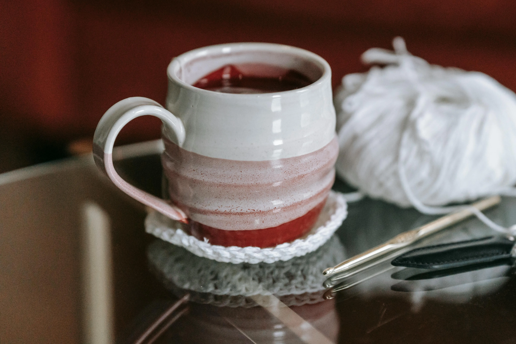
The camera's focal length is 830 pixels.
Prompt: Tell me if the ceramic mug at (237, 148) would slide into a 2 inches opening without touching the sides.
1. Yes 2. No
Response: 2

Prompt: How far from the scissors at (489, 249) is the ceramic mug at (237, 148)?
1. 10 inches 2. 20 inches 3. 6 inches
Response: 3

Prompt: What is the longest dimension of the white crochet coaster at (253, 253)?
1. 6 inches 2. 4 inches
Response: 2

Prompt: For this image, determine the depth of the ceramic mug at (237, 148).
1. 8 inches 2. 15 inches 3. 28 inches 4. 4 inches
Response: 2

